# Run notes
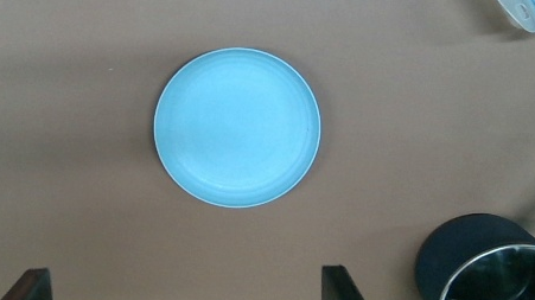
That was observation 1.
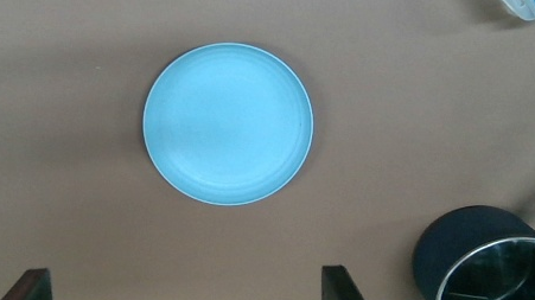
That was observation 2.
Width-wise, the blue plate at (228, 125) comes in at 8 inches.
